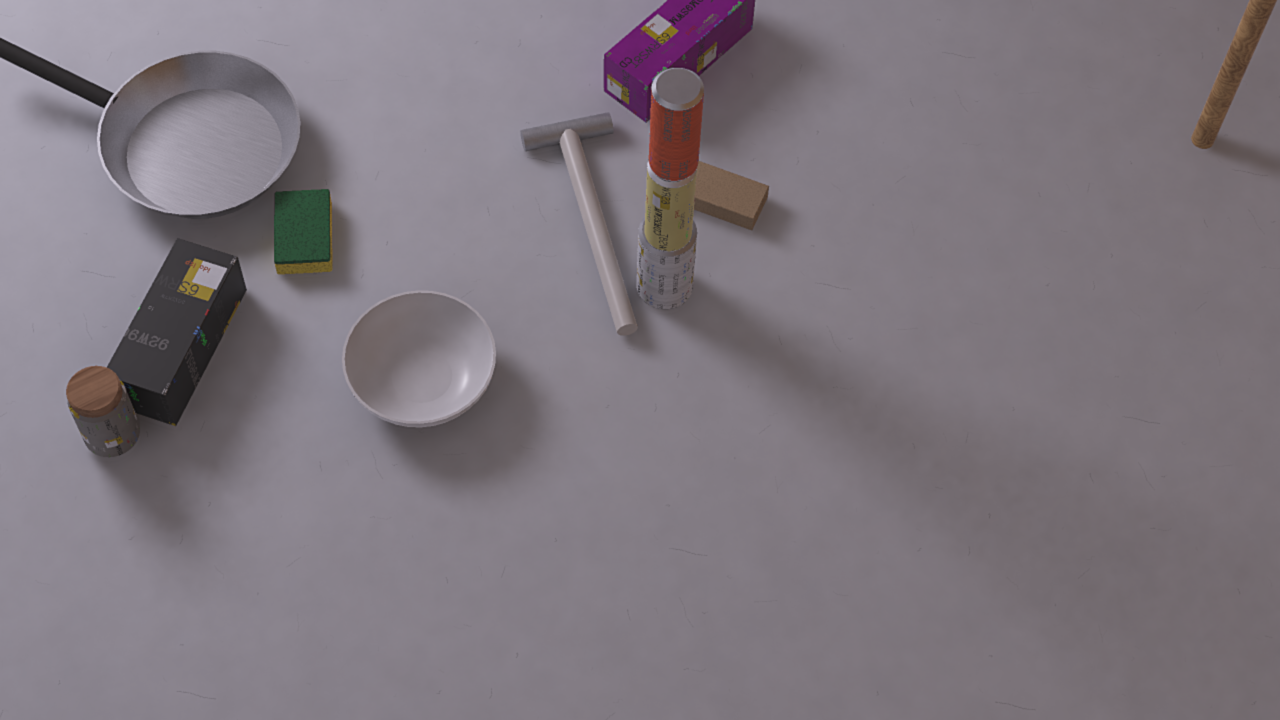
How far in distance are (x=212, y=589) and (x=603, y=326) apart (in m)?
0.534

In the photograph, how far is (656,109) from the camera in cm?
211.2

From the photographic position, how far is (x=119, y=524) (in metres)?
2.281

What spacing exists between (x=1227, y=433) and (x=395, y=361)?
0.947 m

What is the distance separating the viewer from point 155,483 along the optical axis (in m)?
2.306

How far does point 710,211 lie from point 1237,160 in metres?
0.652

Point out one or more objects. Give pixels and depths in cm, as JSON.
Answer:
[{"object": "box", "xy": [178, 329], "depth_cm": 231.9}, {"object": "pan", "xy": [187, 129], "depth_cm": 253.8}]

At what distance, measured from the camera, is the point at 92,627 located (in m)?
2.221

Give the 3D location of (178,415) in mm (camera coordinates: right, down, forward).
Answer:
(-516, 62, 2338)

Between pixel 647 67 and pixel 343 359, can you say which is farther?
pixel 647 67

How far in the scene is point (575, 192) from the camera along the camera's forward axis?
8.169 feet

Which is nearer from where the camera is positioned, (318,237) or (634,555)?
(634,555)

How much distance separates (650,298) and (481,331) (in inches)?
7.90

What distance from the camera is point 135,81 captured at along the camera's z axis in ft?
8.291

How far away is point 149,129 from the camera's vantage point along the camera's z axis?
253.6 centimetres

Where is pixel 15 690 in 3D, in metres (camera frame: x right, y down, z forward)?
(-0.653, 0.345, 2.184)

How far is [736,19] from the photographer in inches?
101.51

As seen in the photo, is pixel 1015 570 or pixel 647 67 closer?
pixel 1015 570
